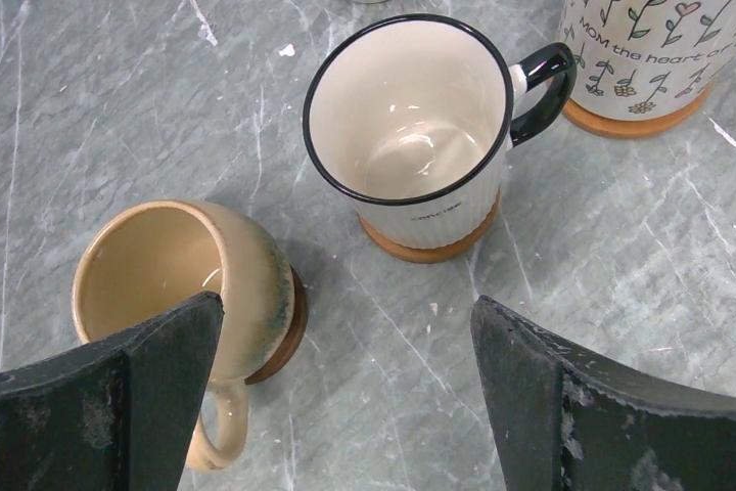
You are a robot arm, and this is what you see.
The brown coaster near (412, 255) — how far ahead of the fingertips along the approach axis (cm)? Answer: 8.5 centimetres.
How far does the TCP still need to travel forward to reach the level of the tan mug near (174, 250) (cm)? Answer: 7.8 centimetres.
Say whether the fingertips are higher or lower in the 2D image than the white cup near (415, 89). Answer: Lower.
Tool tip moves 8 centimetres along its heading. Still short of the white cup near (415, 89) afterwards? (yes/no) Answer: Yes.
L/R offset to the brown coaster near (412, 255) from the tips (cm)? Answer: Right: 3.6 centimetres.
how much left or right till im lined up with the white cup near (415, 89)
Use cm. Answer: Right: 3.2 centimetres.
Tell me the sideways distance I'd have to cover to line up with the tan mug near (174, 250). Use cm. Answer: Left: 10.3 centimetres.
